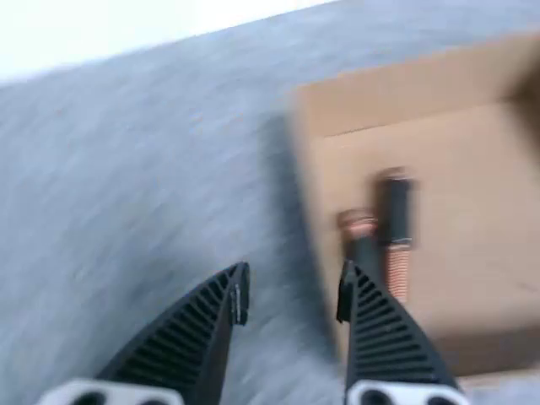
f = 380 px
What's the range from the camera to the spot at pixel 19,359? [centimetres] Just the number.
21.5
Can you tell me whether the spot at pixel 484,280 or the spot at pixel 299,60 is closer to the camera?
spot at pixel 484,280
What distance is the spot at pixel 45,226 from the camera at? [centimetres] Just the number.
25.9
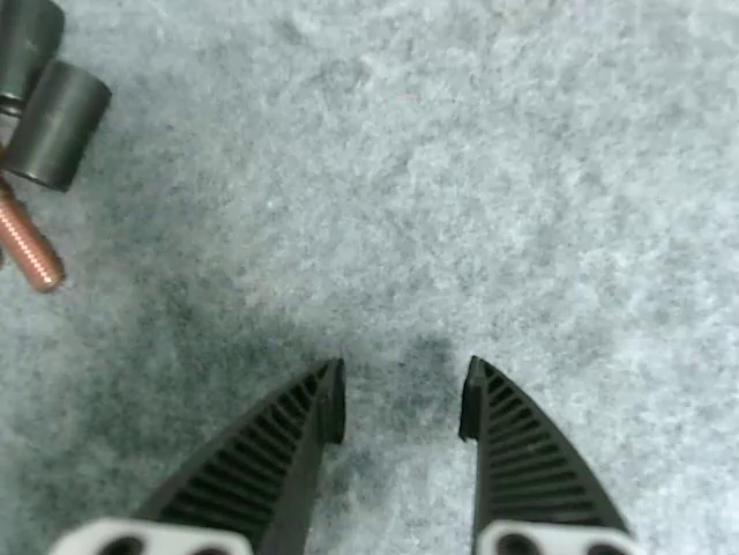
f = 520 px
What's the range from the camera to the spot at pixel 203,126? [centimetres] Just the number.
14.8
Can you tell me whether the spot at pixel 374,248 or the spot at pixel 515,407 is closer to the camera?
spot at pixel 515,407
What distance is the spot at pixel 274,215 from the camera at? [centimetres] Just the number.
14.2
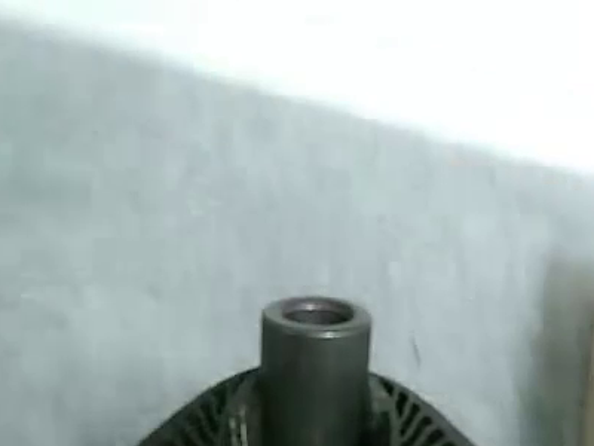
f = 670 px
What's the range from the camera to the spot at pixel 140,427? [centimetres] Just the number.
25.0
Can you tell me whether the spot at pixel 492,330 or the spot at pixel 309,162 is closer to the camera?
spot at pixel 492,330
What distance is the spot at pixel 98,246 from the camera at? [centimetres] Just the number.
33.9
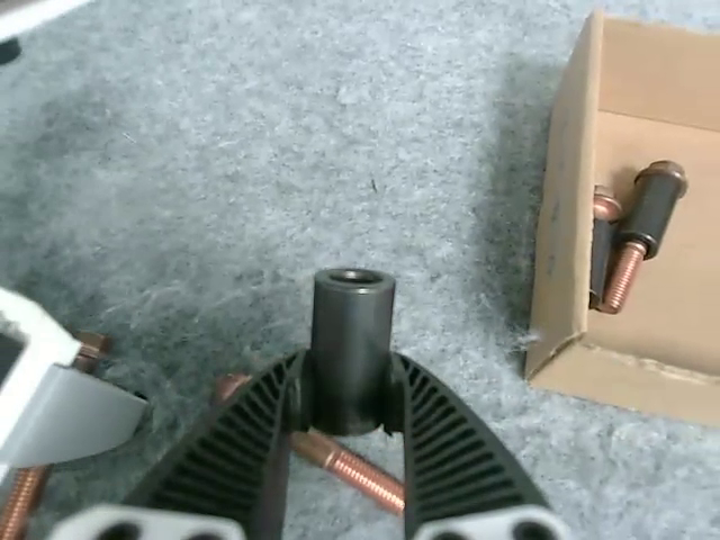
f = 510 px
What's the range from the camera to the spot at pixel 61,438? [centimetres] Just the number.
12.7
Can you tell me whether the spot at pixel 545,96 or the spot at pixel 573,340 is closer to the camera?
spot at pixel 573,340
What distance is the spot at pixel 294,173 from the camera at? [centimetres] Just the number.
22.7
